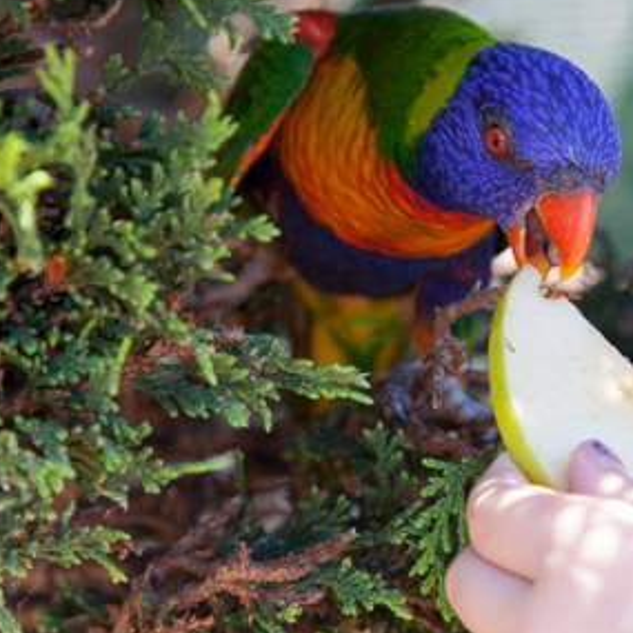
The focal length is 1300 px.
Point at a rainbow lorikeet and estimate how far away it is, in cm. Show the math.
Position in the image: (414, 163)
Edges: (223, 172), (618, 154)
Size in the image = sqrt((618 - 223)^2 + (172 - 154)^2) = 395 px
Physical size ≈ 9.2 cm
Distance from the camera = focal length * physical size / size in the image = 1300 * 9.2 / 395 = 30.3 cm
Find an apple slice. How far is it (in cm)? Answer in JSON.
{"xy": [591, 403], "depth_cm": 22.9}
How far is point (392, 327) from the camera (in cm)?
37.3
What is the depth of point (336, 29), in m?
0.330
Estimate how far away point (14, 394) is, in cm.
20.4
